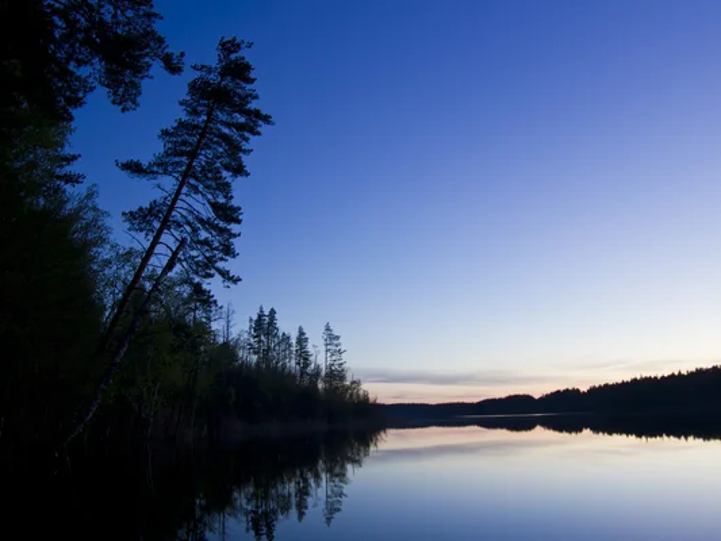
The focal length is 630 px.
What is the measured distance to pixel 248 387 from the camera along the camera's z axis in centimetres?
7826

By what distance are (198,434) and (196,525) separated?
5309 cm

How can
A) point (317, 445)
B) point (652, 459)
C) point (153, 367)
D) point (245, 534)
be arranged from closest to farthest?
point (245, 534)
point (652, 459)
point (153, 367)
point (317, 445)

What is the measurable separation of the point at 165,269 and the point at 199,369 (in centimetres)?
3823

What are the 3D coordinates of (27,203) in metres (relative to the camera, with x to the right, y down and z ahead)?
(-9.80, -1.97, 18.83)

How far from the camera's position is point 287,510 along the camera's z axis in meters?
19.2

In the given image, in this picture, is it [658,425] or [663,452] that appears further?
[658,425]

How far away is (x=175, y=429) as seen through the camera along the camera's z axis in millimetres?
58931

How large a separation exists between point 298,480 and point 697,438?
35.2m

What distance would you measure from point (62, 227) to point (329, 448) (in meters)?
31.9

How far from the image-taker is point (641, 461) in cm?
3109

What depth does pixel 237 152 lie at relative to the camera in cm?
2292

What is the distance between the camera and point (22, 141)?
21189mm

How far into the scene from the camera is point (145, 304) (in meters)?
22.7

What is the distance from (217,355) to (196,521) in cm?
5428

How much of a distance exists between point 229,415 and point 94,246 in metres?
46.6

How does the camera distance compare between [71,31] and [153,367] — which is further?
[153,367]

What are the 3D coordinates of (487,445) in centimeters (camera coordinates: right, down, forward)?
(974, 1342, 4846)

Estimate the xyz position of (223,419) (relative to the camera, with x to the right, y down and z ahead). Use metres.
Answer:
(-16.17, 17.69, 75.29)

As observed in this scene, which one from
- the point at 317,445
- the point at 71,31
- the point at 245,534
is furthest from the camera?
the point at 317,445

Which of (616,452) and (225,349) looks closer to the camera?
(616,452)

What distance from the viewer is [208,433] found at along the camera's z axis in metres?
71.6

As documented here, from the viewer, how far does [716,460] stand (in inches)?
1213
